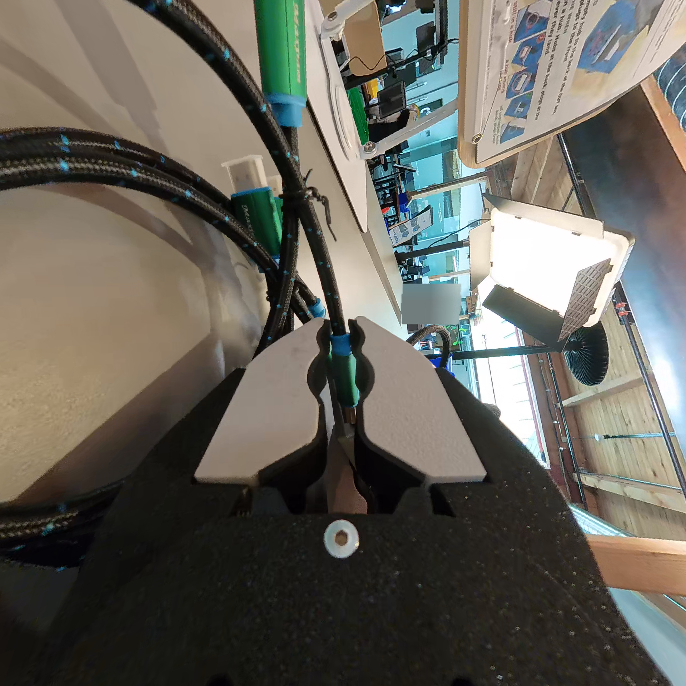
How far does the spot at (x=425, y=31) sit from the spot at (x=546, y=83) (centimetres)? About 123.3 centimetres, straight-line.
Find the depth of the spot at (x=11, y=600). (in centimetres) Maybe 5.8 centimetres.
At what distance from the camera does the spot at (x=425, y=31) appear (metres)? Estimated at 1.152 metres.
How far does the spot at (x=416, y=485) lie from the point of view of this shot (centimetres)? That's 6.4 centimetres.
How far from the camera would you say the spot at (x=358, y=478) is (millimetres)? Depth: 160 millimetres.
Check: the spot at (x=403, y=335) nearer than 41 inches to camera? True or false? True.
